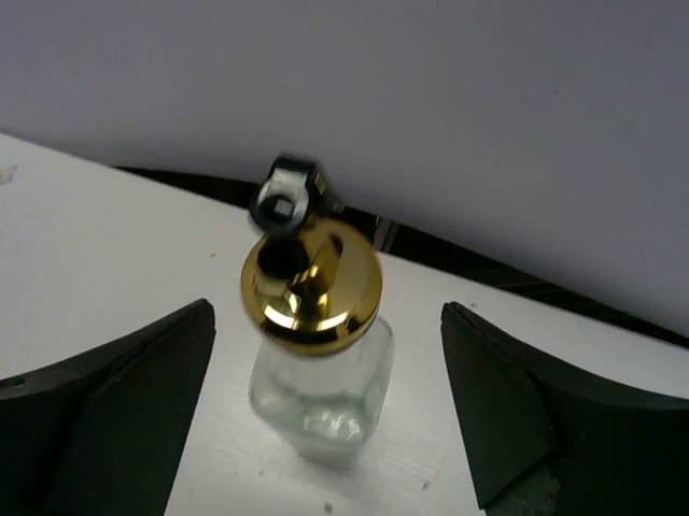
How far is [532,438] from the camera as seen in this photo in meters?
0.078

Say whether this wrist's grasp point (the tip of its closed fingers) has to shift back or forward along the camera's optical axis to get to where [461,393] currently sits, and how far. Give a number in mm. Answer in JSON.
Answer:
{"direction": "back", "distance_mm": 25}

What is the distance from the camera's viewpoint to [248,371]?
13.82 inches

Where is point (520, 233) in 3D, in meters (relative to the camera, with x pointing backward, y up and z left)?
(-0.358, 0.026, -0.150)

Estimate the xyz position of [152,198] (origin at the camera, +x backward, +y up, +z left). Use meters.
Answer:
(-0.433, 0.068, 0.199)

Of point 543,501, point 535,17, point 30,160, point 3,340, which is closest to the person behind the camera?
point 543,501

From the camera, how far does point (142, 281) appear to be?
1.275 feet

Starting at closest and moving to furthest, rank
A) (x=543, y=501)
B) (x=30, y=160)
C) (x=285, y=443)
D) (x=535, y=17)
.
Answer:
(x=543, y=501) → (x=535, y=17) → (x=285, y=443) → (x=30, y=160)

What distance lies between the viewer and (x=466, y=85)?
10.11 inches

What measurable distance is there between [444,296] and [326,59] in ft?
0.730

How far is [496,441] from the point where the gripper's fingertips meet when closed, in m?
0.072

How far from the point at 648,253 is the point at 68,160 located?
561mm

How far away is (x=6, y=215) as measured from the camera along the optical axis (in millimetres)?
421

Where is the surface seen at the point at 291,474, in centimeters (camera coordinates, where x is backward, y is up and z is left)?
(-31.5, -15.8, 4.0)

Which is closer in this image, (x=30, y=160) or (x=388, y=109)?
(x=388, y=109)

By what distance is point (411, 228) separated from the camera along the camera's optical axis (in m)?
0.429

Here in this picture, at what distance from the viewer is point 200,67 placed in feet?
1.072

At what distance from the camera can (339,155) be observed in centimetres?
36.2

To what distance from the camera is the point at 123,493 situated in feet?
0.291

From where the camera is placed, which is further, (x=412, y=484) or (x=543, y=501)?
(x=412, y=484)

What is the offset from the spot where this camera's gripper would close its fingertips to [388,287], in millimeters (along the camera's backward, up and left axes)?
(-240, -5, -46)

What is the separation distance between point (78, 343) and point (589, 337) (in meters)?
0.447

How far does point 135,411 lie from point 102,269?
35.2 cm

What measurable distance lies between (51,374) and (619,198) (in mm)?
324

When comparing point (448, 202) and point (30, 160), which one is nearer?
point (448, 202)

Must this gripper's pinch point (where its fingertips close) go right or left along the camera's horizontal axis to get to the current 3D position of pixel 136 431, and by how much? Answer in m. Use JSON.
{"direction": "left", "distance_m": 0.040}

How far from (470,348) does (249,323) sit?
0.283 meters
